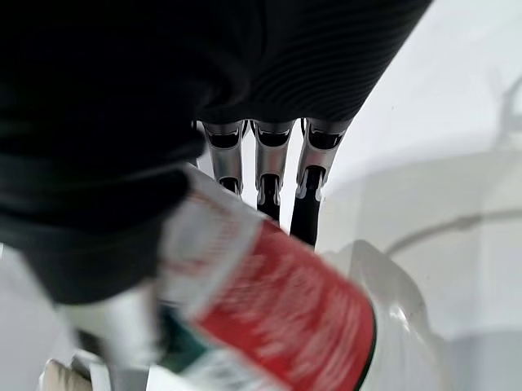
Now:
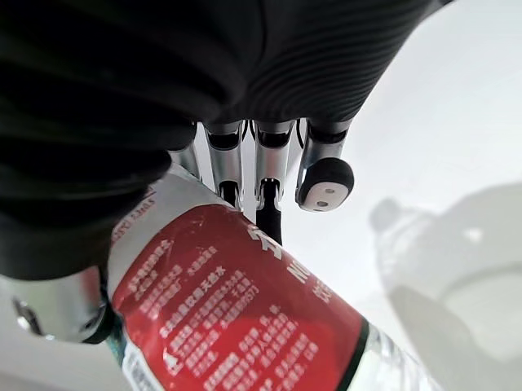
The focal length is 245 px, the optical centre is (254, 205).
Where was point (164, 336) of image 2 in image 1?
moved
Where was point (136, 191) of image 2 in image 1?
on the gripper
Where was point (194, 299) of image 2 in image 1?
moved
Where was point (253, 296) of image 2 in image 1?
moved
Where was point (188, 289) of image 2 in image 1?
moved
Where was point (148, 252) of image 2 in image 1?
moved
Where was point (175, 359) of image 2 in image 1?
moved
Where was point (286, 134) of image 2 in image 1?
on the gripper
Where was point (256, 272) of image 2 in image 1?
moved
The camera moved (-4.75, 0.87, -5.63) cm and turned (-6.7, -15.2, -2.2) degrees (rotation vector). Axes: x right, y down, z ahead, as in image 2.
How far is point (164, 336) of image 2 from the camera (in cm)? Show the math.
Same point in image 1: it moved, so can't triangulate
Estimated depth: about 6.3 cm
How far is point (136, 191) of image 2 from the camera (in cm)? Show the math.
Same point in image 1: it moves with the camera, so can't triangulate
Estimated depth: about 5.9 cm
